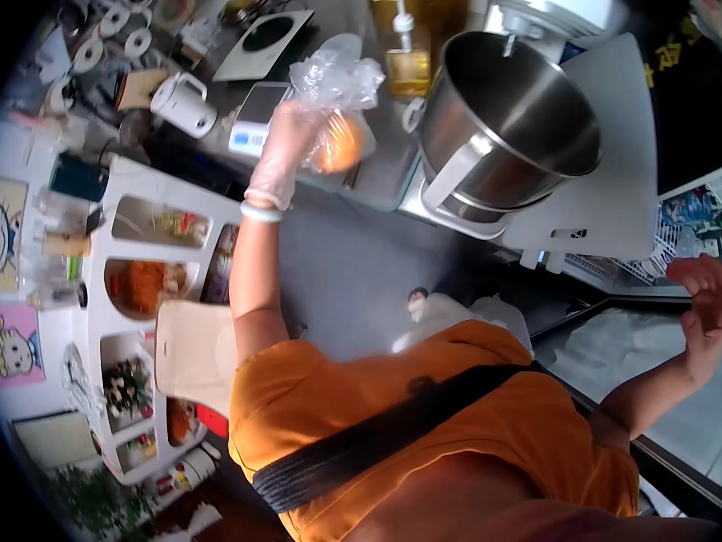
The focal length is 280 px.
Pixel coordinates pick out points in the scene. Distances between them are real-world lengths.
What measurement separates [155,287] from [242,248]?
3.625ft

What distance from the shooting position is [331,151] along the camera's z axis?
341mm

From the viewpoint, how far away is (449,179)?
261mm

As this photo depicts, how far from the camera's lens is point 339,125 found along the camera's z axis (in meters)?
0.33

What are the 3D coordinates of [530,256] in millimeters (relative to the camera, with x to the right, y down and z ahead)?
(372, -29, 528)

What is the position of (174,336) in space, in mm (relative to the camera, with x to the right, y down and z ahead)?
(-883, 309, 1061)

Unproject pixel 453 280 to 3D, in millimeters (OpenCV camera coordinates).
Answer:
(491, 55, 1426)

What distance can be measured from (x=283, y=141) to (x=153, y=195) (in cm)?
82.2

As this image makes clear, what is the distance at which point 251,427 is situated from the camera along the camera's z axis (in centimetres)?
16.5

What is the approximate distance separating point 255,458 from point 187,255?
1.42 meters

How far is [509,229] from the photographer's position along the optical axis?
534 millimetres

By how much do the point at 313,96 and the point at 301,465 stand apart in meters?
0.32

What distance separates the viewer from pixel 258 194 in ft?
0.99

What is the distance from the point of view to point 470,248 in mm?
1325

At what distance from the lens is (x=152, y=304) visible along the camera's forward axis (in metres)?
1.04

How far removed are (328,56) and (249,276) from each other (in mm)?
279

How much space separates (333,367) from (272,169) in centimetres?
22.3

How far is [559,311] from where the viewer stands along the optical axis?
4.012 feet
